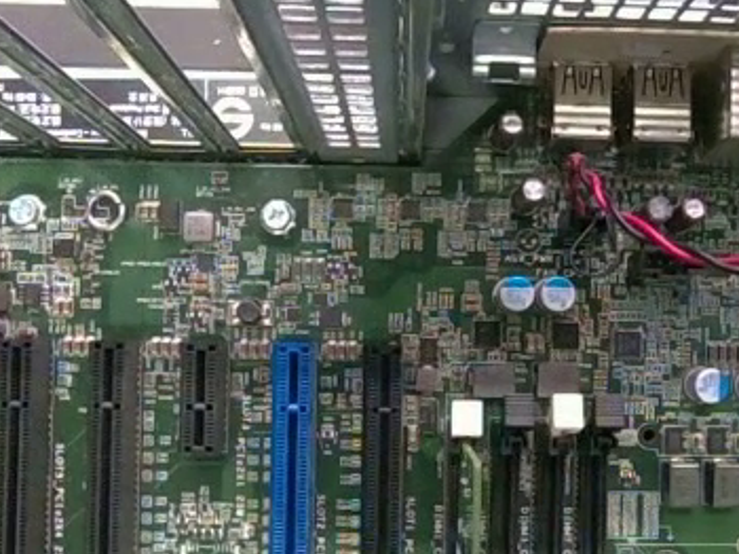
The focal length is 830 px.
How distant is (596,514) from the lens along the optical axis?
18.8 cm

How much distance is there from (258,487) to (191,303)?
4.6cm

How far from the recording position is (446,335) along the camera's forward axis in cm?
19.7

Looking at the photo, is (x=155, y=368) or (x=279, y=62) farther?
(x=155, y=368)

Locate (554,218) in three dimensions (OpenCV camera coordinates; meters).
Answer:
(0.044, -0.014, 0.198)

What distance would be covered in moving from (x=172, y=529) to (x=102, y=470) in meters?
0.02

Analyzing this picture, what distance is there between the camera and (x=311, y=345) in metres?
0.19

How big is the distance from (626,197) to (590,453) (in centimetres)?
6.2

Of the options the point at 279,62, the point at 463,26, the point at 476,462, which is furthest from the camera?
the point at 476,462

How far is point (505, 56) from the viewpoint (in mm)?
175

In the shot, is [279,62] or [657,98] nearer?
[279,62]

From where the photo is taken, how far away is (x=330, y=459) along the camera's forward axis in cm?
19.5

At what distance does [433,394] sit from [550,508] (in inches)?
1.50

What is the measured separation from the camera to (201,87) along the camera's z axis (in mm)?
154

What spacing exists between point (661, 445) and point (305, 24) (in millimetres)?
130

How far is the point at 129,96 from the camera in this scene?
160 millimetres

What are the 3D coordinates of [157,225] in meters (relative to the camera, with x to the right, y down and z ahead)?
(-0.050, -0.012, 0.202)

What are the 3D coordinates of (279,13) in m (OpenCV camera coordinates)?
(-0.012, -0.035, 0.116)

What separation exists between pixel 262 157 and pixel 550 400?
8.8 centimetres

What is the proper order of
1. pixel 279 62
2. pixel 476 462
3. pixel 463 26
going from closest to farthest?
pixel 279 62, pixel 463 26, pixel 476 462

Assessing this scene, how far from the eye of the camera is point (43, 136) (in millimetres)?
192

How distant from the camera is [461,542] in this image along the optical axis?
7.50 inches

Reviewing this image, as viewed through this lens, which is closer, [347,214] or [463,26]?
[463,26]
